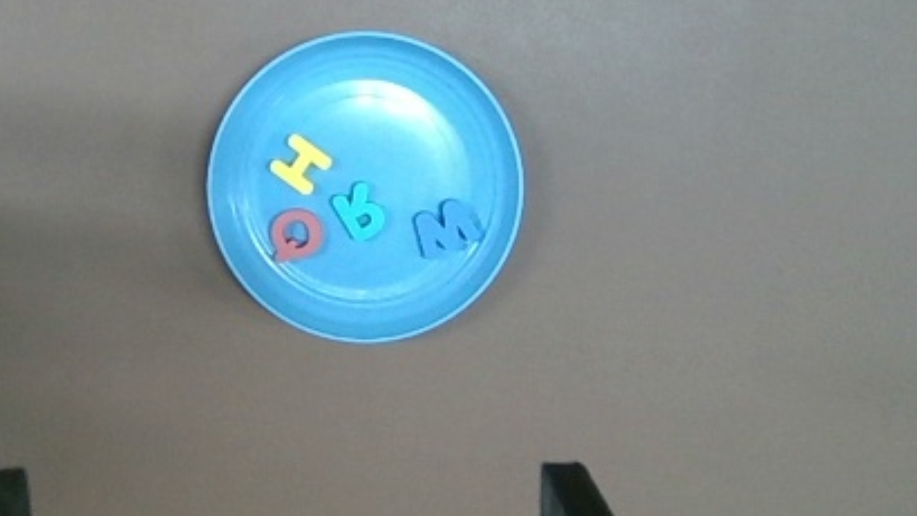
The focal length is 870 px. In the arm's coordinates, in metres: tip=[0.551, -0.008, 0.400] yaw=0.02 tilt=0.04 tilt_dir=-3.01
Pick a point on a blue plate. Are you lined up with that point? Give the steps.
Blue plate: pixel (367, 168)
Going straight down, the gripper lands at: (347, 179)
Error right in the picture ≈ 0.013 m
Error up in the picture ≈ 0.007 m
Picture right, in the arm's axes = (cos(yaw), sin(yaw)) = (cos(0.02), sin(0.02)) = (1.000, 0.020)
Picture up, in the arm's axes = (-sin(yaw), cos(yaw)) = (-0.020, 1.000)
Move = error right · picture right + error up · picture up = 0.013 · (1.000, 0.020) + 0.007 · (-0.020, 1.000) = (0.013, 0.007) m
Target = tip + move = (0.551, -0.008) + (0.013, 0.007) = (0.564, -0.001) m
Length of the move = √(0.013² + 0.007²) = 0.015 m
Lined up (within 0.02 m)? 0.015 < 0.02, so yes
